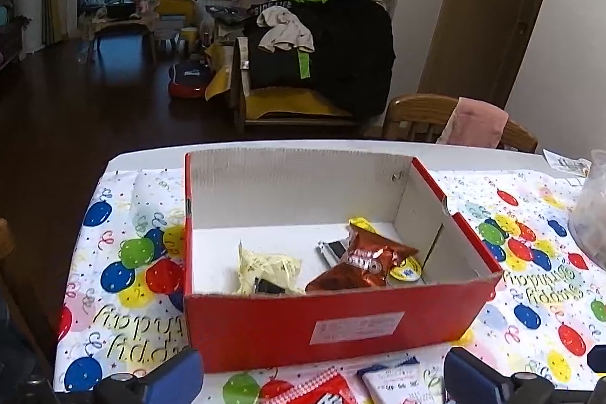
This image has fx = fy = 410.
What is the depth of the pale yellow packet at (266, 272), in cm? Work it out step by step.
True size ≈ 6.1 cm
Edges: (236, 269), (297, 276)
Size in pixels = √((297 − 236)² + (276 − 269)²) = 61 px
Depth = focal length × true size ÷ size in pixels = 410 × 6.1 ÷ 61 = 41.0 cm
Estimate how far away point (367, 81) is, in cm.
205.1
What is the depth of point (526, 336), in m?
0.442
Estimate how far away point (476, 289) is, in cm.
34.8
